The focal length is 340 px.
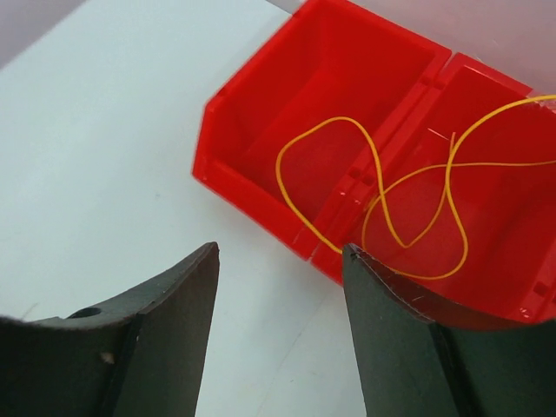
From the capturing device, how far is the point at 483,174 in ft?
0.944

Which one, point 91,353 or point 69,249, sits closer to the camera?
point 91,353

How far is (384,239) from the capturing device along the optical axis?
0.277 meters

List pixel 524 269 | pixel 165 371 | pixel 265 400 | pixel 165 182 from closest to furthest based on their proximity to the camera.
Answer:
1. pixel 165 371
2. pixel 524 269
3. pixel 265 400
4. pixel 165 182

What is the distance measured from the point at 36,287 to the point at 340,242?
0.262 m

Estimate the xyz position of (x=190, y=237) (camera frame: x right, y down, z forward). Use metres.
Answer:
(-0.079, 0.023, 0.294)

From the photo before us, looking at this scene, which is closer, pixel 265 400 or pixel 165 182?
pixel 265 400

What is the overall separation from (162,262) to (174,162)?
95 millimetres

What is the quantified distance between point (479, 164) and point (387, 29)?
0.138m

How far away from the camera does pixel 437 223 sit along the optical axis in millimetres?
278

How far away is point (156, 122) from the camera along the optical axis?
1.108 ft

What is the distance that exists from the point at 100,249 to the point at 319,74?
263mm

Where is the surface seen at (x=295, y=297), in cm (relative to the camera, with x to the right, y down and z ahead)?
(1.1, 6.9, 27.1)

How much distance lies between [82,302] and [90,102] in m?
0.206

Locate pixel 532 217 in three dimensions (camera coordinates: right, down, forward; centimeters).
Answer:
(17.6, 0.5, 23.5)

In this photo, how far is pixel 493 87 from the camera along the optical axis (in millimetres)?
236

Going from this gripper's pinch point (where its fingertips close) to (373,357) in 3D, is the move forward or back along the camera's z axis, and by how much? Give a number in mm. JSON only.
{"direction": "back", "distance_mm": 52}

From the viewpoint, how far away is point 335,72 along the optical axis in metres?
0.326

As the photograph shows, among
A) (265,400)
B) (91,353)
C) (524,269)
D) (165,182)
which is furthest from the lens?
(165,182)

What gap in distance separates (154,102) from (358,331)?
12.55 inches

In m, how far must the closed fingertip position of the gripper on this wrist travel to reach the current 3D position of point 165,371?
0.076

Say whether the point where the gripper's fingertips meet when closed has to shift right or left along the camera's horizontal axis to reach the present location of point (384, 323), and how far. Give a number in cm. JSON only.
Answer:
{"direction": "right", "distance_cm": 2.7}

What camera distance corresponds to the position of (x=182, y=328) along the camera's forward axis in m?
0.095

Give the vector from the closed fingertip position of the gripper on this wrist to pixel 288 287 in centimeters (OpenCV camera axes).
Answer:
(0.7, 4.5, 12.4)

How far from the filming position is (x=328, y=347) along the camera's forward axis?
256 mm

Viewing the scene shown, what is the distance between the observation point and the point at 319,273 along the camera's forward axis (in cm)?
27.6
